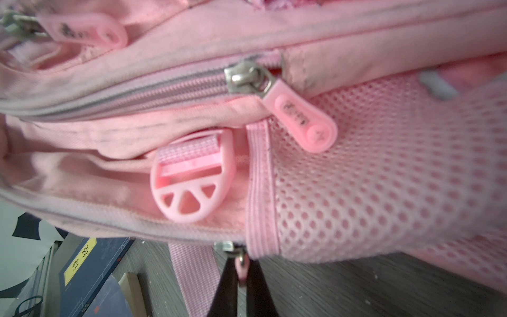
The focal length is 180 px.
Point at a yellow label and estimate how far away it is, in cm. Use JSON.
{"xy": [87, 249], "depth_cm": 34.0}
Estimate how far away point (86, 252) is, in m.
0.339
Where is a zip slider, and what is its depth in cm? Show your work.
Pixel: (310, 126)
Endpoints: (231, 67), (332, 144)
Size in the image = √((332 - 231)² + (144 - 67)²) = 127 px
True size ≈ 4.2 cm
Distance from the camera = focal length · true size / size in the image = 180 · 4.2 / 127 = 6.0 cm
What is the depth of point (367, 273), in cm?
10.9
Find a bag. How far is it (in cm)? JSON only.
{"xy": [330, 164], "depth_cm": 6.2}
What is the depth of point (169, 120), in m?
0.078
